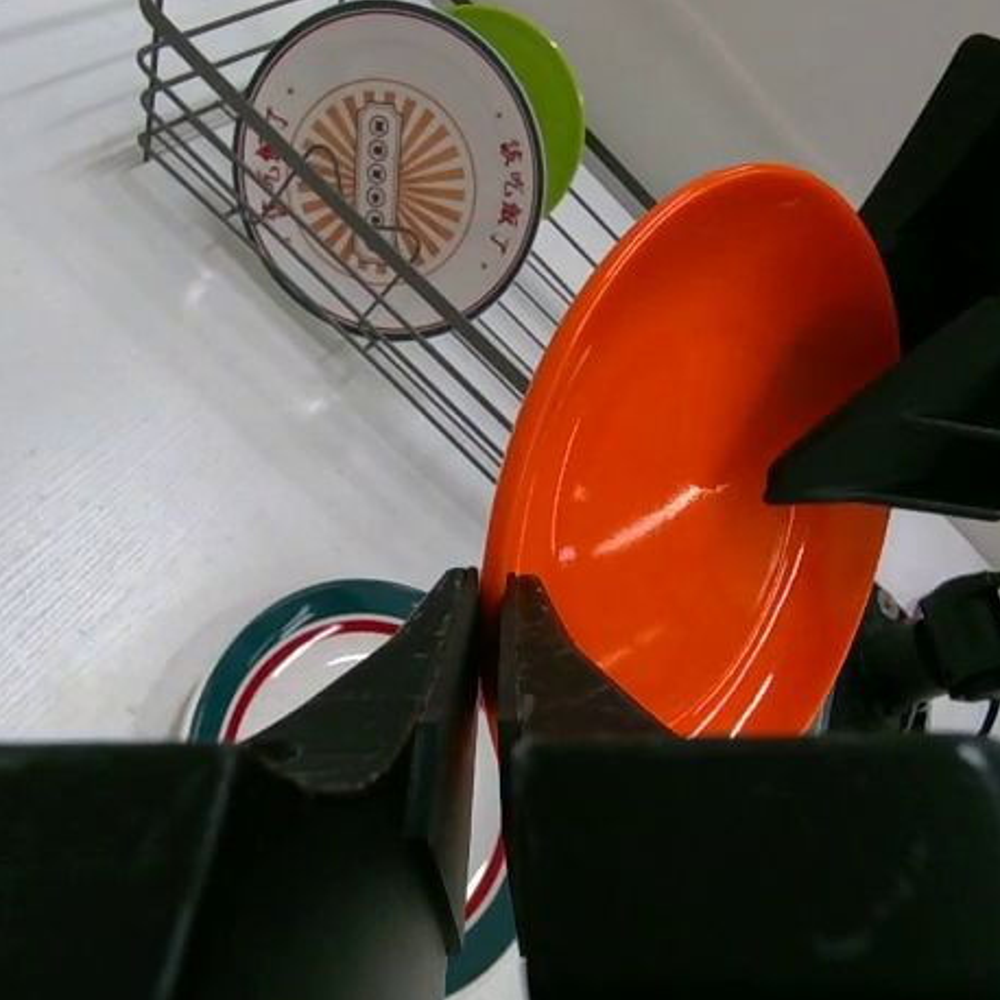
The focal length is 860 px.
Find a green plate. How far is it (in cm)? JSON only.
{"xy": [527, 49], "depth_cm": 54.7}
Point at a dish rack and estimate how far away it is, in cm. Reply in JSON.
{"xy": [463, 376], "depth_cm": 57.5}
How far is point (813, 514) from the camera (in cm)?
23.3
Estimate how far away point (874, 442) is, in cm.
19.7
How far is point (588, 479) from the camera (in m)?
0.175
